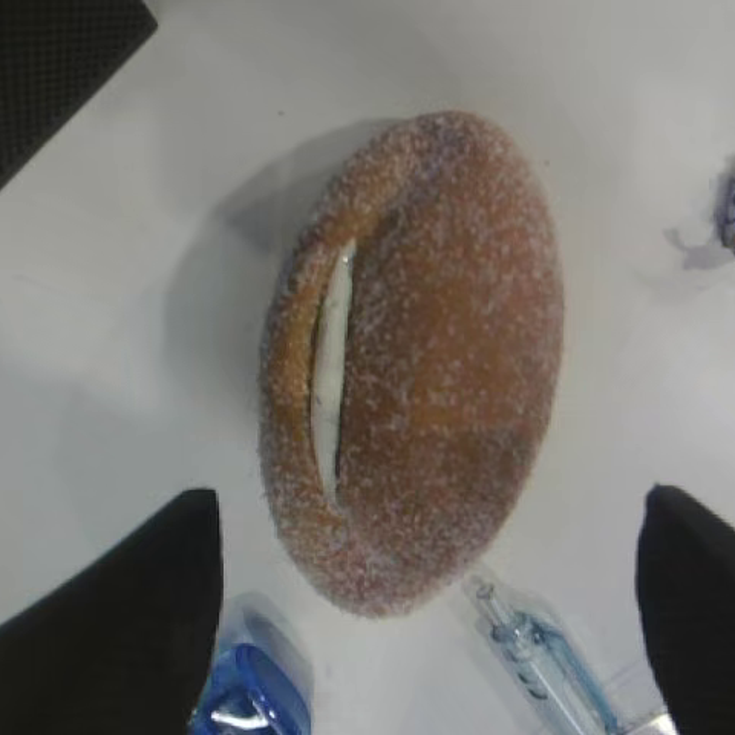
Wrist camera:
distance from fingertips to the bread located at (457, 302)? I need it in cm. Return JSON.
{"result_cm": 4.2}

